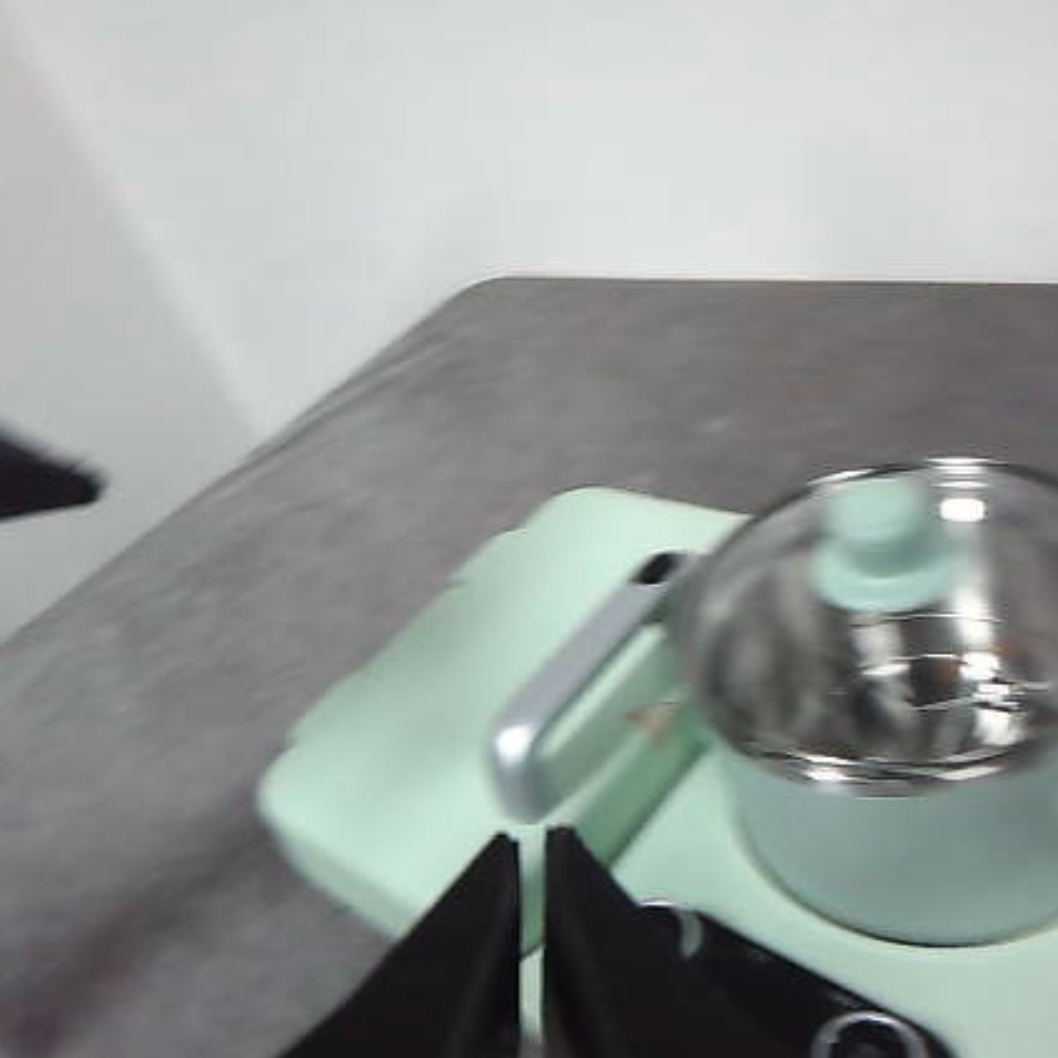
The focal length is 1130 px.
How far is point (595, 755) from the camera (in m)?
0.458
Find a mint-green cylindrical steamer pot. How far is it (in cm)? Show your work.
Location: (916, 645)
Edges: (892, 935), (939, 459)
Span in the image = sqrt((939 - 892)^2 + (935 - 459)^2) = 478 px
Physical span ≈ 17.3 cm
Distance from the camera = focal length * physical span / span in the image = 1130 * 17.3 / 478 = 40.9 cm
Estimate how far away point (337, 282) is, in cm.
135.4
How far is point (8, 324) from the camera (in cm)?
146.6
